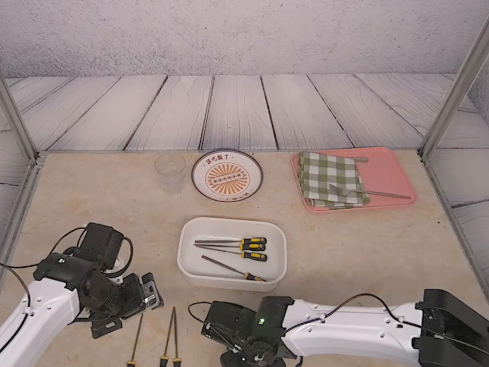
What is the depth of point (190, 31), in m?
0.993
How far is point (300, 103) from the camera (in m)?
1.144
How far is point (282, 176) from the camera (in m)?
1.176
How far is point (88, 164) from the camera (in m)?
1.222
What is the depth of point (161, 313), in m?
0.923
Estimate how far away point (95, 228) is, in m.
0.672
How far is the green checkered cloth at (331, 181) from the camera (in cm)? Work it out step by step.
Physical size ≈ 17.6 cm
Opposite edges: (299, 181), (363, 181)
Size in pixels = 363 − 299 = 64 px
Focal length ≈ 420 px
Distance from the camera = focal length × physical size / size in pixels = 420 × 17.6 / 64 = 115.5 cm
